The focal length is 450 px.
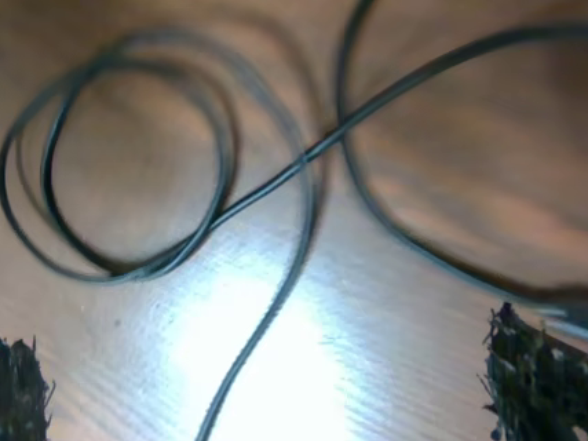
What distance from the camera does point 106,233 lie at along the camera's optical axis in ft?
0.760

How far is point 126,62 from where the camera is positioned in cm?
21.6

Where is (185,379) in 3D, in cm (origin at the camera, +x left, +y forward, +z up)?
(5.7, 22.9, -8.3)

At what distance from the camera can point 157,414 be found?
0.777 feet

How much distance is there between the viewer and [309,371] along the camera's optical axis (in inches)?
8.29

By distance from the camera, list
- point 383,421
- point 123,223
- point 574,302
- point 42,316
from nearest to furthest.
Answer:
point 574,302, point 383,421, point 123,223, point 42,316

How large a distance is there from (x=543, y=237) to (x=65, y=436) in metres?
0.273

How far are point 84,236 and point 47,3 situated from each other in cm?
12.7

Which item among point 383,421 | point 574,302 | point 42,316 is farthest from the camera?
point 42,316

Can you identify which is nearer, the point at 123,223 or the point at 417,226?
the point at 417,226

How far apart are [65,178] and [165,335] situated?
0.102 m

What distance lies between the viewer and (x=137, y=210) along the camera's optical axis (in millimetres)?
225

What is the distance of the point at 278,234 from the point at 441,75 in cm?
9.5

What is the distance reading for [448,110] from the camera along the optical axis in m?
0.181

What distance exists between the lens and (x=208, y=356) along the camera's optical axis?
224 millimetres

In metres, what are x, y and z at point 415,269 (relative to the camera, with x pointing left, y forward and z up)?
(-0.050, 0.192, -0.020)

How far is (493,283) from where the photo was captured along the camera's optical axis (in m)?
0.185

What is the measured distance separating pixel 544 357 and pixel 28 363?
0.099 meters

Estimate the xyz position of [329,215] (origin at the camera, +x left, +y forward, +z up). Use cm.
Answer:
(-1.5, 19.9, 0.2)

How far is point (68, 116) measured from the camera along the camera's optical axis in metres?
0.229

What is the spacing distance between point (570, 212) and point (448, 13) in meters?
0.089

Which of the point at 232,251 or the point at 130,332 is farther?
the point at 130,332
